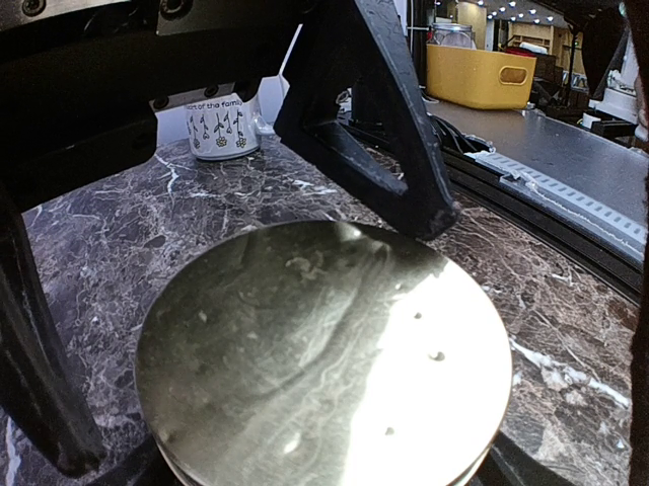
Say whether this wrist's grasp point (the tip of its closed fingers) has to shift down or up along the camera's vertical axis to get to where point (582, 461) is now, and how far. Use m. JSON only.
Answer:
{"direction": "down", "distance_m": 0.029}

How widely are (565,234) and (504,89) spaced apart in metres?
0.475

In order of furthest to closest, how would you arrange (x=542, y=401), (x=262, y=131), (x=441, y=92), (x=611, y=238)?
(x=441, y=92) > (x=262, y=131) > (x=611, y=238) > (x=542, y=401)

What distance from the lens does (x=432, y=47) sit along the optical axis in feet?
1.936

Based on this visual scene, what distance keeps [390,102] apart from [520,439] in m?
0.091

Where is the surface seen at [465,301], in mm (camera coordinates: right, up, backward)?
(35, -13, -76)

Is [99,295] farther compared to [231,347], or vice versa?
[99,295]

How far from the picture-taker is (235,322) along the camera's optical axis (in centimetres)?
7.2

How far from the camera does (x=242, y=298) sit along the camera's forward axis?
7.8 centimetres

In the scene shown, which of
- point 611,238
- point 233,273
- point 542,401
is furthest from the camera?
point 611,238

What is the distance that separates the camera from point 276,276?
0.274ft

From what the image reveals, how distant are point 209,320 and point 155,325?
13 millimetres

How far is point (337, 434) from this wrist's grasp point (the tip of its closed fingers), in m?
0.046

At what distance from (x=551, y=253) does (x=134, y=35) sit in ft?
0.823

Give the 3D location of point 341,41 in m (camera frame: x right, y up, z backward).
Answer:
(0.007, 0.059, -0.089)

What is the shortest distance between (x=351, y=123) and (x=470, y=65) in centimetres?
30.5

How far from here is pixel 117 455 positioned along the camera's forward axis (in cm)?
6.1

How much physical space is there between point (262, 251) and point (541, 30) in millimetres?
5704

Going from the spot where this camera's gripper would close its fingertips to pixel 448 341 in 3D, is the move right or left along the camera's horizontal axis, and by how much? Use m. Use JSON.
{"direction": "right", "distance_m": 0.025}

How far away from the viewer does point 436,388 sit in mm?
59

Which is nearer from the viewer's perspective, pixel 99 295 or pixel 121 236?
pixel 99 295

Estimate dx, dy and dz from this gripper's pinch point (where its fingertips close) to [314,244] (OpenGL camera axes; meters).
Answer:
(-0.003, 0.054, -0.001)

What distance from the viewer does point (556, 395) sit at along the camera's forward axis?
11.5 cm

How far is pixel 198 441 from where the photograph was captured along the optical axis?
0.050 metres

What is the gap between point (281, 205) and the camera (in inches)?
10.60

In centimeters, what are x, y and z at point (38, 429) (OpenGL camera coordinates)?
(-3.7, -2.5, -3.1)

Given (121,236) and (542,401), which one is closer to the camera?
(542,401)
